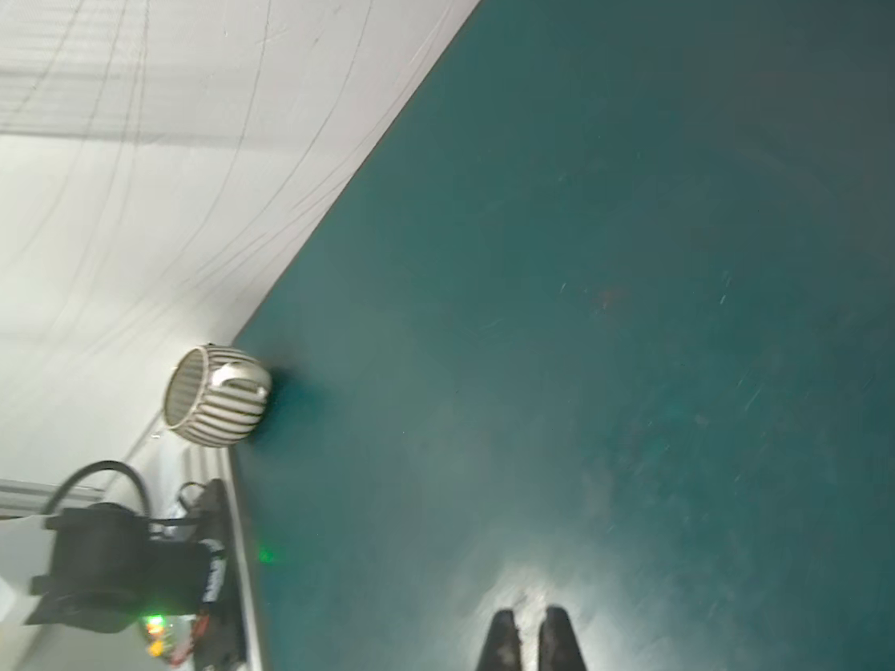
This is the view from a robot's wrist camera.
To pick up the striped mug at column 218, row 390, how wide is it across? Tell me briefly.

Close to 11 cm.

